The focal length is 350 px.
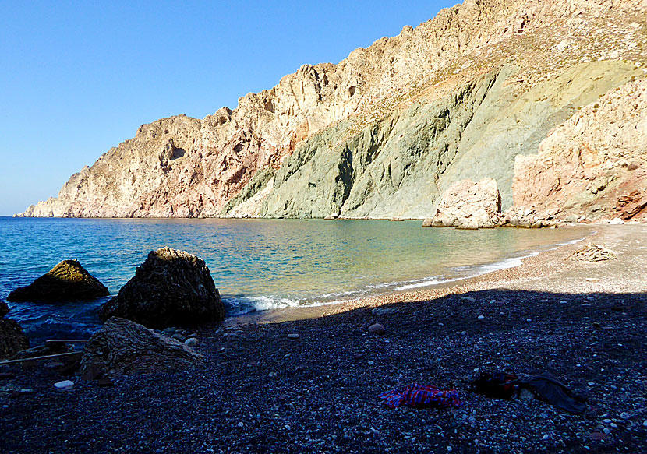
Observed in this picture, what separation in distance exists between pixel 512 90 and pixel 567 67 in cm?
953

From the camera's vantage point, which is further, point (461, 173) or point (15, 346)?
point (461, 173)

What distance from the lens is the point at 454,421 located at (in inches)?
156

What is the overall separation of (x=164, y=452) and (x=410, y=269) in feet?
54.4

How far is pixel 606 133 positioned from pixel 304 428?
197 feet

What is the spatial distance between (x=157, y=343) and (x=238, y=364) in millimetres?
1670

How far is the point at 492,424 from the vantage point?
152 inches

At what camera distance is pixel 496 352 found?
6.13 metres

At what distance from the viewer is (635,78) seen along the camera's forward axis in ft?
171

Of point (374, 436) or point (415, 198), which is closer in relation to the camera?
point (374, 436)

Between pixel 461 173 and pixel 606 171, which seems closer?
pixel 606 171

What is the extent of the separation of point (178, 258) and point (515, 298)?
10615 mm

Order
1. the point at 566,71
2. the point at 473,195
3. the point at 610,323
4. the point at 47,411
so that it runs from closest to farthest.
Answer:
the point at 47,411
the point at 610,323
the point at 473,195
the point at 566,71

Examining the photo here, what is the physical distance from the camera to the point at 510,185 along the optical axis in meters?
58.4

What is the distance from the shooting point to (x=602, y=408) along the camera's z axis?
4031mm

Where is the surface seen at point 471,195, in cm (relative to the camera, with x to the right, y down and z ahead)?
(2279, -479, 5338)

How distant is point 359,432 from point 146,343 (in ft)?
15.3

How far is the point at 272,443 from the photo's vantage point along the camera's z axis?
373 cm

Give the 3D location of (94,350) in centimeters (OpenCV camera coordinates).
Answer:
(-417, 226, 634)

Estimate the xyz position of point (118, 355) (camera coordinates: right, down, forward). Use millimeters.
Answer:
(-3708, 2322, 6277)

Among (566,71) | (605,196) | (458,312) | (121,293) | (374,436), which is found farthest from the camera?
(566,71)

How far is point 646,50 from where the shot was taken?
185ft

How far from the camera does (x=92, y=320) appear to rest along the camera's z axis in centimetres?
1135
